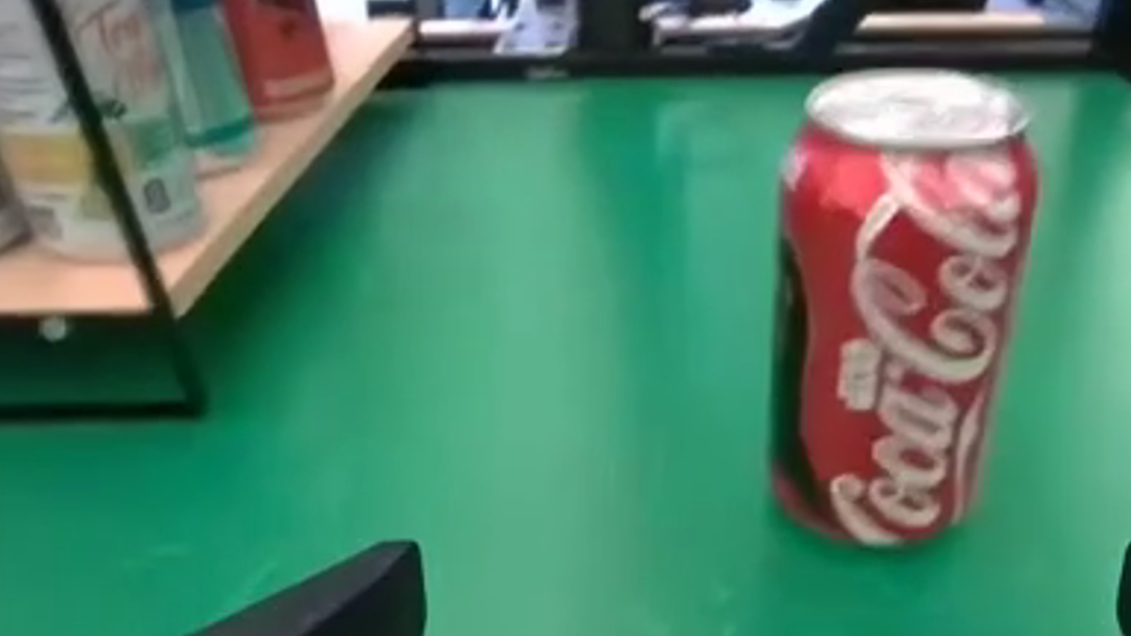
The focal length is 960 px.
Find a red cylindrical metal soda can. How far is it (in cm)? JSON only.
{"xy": [908, 172], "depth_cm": 22.0}
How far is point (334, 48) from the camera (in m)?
0.59
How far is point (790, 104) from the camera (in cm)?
64.6
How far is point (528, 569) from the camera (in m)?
0.29
